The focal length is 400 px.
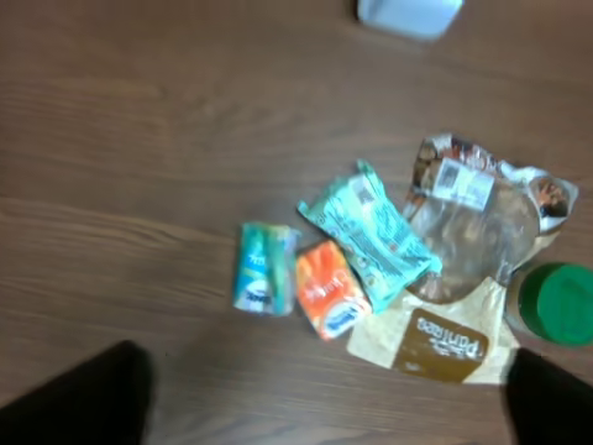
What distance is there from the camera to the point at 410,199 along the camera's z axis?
389 mm

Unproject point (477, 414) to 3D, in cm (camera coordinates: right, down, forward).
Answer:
(17.8, 18.9, 38.0)

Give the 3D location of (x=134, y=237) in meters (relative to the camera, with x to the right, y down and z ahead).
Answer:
(-0.144, 0.014, 0.369)

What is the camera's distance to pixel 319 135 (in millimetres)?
389

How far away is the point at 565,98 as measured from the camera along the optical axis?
41.2 cm

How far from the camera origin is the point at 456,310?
35.0 cm

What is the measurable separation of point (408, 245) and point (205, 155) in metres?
0.204

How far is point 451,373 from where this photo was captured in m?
0.349

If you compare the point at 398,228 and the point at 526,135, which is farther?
the point at 526,135

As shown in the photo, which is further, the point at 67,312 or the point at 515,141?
the point at 515,141

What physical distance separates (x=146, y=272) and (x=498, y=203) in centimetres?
32.2

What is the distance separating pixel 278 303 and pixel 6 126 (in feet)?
0.935

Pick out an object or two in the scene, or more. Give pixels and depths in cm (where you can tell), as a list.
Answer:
- scanner [410,14]
- orange packet [330,287]: 34.9 cm
- packets [361,235]: 35.8 cm

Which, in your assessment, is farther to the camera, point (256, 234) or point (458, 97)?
point (458, 97)

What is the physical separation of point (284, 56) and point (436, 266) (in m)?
0.247

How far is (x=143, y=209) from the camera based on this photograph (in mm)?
372

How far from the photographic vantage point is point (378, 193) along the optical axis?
0.369m

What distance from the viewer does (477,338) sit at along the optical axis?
1.110ft
